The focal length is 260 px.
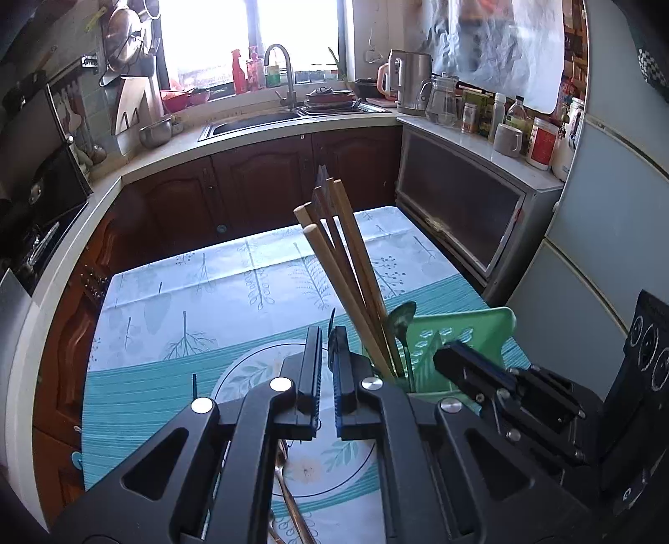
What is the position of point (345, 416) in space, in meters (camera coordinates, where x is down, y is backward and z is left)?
(0.047, -0.069, -0.005)

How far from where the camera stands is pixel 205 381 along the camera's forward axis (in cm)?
25.4

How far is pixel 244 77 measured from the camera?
0.950m

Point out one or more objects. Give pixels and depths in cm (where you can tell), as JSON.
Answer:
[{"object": "plate", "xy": [251, 368], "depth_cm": 27.0}, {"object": "metal spoon", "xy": [402, 318], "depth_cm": 14.7}, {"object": "green slotted utensil holder", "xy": [468, 331]}, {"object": "metal cabinet", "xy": [460, 209], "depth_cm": 69.5}, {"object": "fridge", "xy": [606, 251]}, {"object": "sink", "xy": [251, 124]}]

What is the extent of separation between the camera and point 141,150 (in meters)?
0.781

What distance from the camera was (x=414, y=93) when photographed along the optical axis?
0.800 metres

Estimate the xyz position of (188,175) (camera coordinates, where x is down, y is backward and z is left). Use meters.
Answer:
(-0.285, -0.699, 0.454)

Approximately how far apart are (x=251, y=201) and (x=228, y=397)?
720 millimetres

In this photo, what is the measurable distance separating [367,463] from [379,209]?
0.441 m

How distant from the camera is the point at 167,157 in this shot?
633 millimetres

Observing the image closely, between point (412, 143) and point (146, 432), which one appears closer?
point (146, 432)

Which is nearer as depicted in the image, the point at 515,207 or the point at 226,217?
the point at 515,207

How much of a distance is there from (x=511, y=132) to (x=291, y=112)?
0.861 m

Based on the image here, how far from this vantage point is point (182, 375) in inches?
10.09

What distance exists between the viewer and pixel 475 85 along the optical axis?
701 mm

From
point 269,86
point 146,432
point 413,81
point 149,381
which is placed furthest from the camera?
point 269,86

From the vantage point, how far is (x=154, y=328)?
305mm

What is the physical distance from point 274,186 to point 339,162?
246 mm
